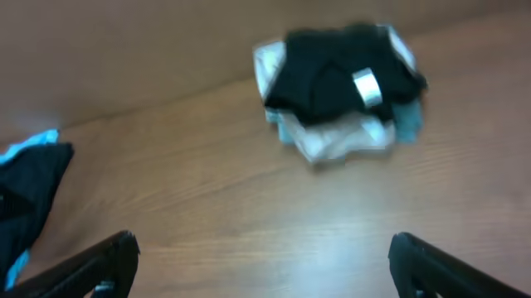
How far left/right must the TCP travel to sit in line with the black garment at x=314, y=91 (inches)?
Maybe 2.9 inches to the right.
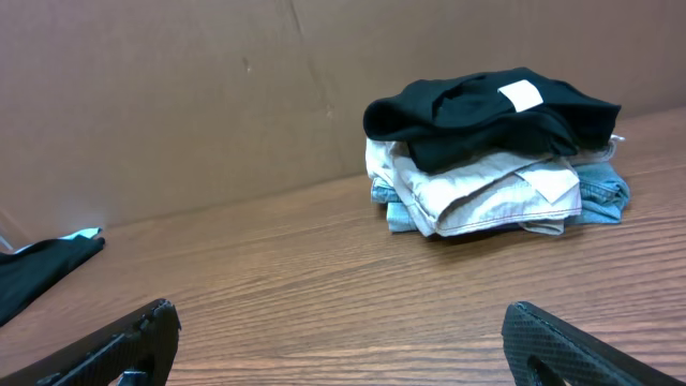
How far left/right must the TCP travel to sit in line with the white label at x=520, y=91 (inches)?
Maybe 6.8 inches to the right.
